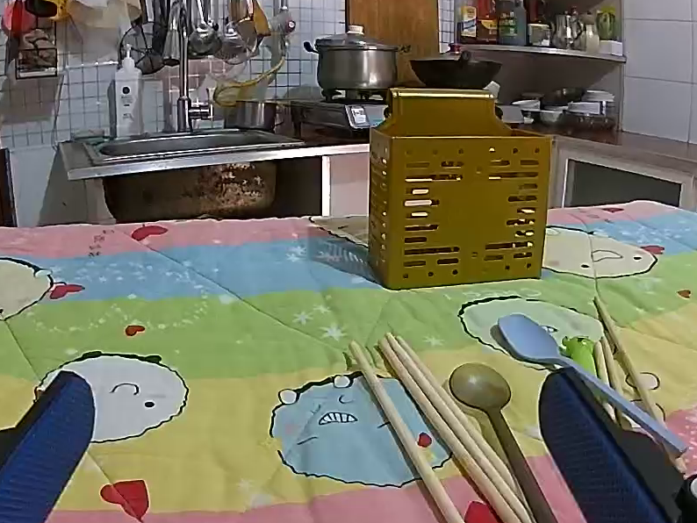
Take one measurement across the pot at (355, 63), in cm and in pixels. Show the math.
Real size: about 23.0 cm
Opposite edges: (319, 59), (396, 59)
Size in the image = 396 - 319 = 77 px
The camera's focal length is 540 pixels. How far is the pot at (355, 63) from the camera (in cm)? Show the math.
Distance = focal length * real size / size in the image = 540 * 23.0 / 77 = 161.3 cm
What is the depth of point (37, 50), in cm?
127.8
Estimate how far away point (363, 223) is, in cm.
59.6
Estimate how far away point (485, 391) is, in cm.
28.1
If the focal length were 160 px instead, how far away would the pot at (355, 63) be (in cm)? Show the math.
Distance = focal length * real size / size in the image = 160 * 23.0 / 77 = 47.8 cm
